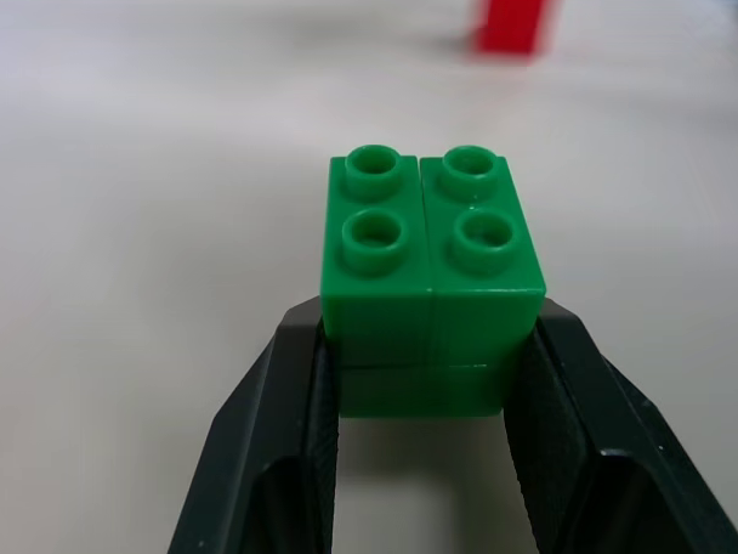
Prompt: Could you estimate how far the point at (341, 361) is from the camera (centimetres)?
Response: 8.0 centimetres.

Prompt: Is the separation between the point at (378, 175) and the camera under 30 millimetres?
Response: No.

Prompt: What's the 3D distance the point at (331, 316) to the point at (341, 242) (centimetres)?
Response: 1.2 centimetres.

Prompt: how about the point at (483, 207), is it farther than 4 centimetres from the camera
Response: Yes.

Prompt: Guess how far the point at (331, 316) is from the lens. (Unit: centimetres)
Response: 7.3 centimetres.

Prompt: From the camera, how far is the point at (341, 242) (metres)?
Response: 0.077 metres.

